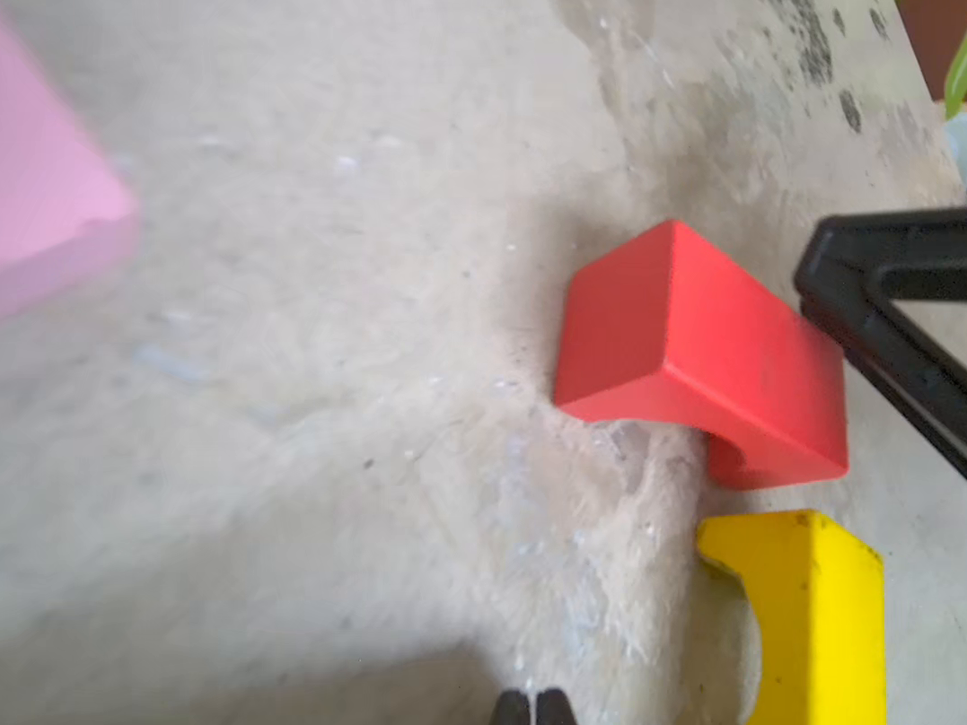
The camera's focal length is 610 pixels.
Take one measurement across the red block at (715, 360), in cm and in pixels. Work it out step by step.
Actual size: about 6.5 cm
Edge pixels: (567, 292), (845, 420)
Size in the image = sqrt((845 - 567)^2 + (420 - 292)^2) = 306 px
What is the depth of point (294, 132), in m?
0.10
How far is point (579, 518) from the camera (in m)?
0.12
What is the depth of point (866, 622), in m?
0.12
